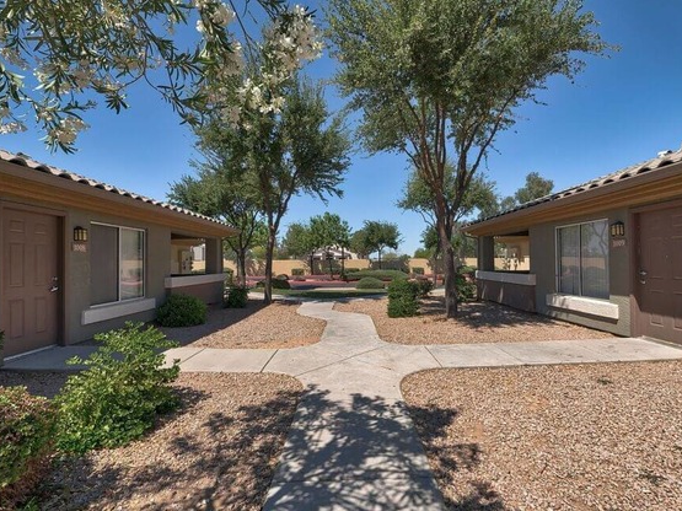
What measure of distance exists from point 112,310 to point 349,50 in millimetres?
7403

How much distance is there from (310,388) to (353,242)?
39.1m

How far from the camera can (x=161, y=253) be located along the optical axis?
985cm

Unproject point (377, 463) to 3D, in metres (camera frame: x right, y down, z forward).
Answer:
(0.29, 1.62, 2.90)

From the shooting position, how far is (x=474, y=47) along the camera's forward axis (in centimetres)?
728

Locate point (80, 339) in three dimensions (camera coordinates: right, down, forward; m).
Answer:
(-4.81, 1.55, 6.98)

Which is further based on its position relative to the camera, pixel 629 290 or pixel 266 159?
pixel 266 159

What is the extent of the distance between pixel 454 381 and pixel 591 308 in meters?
4.89

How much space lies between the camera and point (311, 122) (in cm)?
1316

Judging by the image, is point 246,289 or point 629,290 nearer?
point 629,290

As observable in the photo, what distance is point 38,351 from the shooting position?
242 inches

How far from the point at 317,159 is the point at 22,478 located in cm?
1260

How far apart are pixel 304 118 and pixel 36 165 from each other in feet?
28.8

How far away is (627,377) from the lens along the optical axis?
4.83m

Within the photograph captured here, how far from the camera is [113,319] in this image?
308 inches

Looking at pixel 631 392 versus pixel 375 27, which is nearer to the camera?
pixel 631 392

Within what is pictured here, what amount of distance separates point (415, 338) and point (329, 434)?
14.4 feet

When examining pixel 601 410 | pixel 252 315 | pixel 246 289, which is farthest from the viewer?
pixel 246 289

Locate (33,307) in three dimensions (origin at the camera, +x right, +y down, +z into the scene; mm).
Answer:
(-4982, 846, 6143)

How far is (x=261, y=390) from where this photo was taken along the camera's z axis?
15.1 feet

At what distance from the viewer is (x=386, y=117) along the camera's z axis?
9.62 meters

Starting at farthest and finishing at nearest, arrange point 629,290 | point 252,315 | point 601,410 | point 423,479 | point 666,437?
point 252,315 → point 629,290 → point 601,410 → point 666,437 → point 423,479

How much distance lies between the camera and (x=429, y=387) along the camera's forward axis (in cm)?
464
